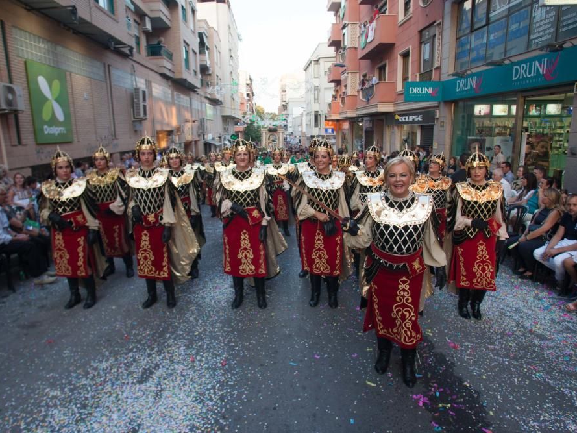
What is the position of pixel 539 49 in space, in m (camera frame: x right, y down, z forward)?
(5.62, -3.76, 8.95)

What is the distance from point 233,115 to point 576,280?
53291 millimetres

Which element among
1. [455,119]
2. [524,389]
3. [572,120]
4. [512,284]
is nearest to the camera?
[524,389]

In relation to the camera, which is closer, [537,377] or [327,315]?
[537,377]

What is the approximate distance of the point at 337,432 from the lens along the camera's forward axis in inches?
115

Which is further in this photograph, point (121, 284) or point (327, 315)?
point (121, 284)

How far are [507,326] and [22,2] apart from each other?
485 inches

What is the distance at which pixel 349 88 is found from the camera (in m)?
25.3

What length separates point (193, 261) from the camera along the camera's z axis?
226 inches

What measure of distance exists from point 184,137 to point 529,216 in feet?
80.2

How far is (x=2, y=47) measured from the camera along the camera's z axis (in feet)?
29.6

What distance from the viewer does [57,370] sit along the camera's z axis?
12.2ft

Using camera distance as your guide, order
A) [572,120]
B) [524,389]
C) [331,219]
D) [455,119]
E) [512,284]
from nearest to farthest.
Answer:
1. [524,389]
2. [331,219]
3. [512,284]
4. [572,120]
5. [455,119]

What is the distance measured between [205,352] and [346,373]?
143 centimetres

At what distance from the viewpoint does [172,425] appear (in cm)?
298

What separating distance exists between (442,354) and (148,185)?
386 centimetres

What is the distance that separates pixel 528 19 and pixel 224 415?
1101 centimetres

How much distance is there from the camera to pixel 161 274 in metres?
5.00

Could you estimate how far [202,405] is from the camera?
321cm

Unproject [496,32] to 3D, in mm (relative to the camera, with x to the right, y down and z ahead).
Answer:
(5710, -5040, 10909)

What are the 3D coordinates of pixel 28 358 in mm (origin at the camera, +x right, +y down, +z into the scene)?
(-2632, 1440, 3938)

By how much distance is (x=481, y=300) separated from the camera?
476cm

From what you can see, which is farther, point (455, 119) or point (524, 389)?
point (455, 119)
